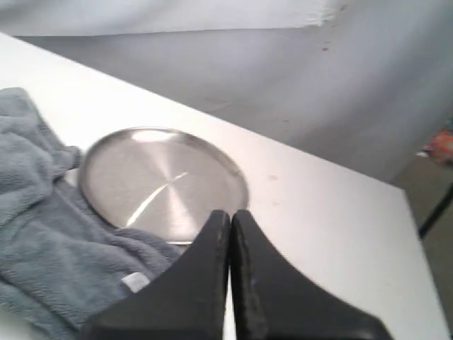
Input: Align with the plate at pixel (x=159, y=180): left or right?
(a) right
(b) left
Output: (b) left
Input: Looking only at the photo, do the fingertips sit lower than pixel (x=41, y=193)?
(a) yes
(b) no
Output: (a) yes
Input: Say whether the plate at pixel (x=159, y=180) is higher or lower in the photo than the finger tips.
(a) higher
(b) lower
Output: (a) higher
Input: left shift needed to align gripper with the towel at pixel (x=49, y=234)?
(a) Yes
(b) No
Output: (a) Yes
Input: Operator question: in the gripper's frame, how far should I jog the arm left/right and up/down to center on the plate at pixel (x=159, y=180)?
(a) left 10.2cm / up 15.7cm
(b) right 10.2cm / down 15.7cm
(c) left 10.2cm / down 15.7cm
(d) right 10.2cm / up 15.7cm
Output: (c) left 10.2cm / down 15.7cm
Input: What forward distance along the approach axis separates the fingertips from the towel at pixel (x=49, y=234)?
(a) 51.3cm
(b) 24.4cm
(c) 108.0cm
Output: (b) 24.4cm
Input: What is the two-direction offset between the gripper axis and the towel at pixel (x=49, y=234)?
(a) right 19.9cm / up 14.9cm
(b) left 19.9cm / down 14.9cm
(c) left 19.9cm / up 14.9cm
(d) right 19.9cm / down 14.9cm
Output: (b) left 19.9cm / down 14.9cm
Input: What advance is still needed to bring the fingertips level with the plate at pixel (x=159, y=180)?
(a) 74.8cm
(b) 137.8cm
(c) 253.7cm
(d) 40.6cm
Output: (d) 40.6cm
